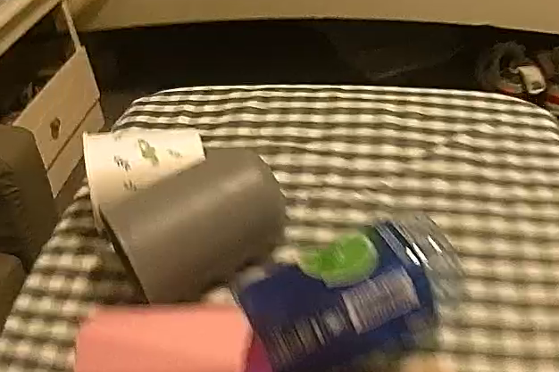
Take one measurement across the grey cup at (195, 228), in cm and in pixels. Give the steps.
Physical size ≈ 10.3 cm
Opposite edges: (123, 264), (280, 188)
Size in pixels = √((280 - 123)² + (264 - 188)²) = 174 px
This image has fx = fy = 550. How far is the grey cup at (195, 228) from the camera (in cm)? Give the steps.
Distance from the camera = focal length · physical size / size in pixels = 550 · 10.3 / 174 = 32.6 cm
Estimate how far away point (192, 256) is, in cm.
30.7
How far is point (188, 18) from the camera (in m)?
1.19
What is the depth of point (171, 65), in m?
1.51
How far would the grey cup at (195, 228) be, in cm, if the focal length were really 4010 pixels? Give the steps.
Distance from the camera = focal length · physical size / size in pixels = 4010 · 10.3 / 174 = 237.4 cm
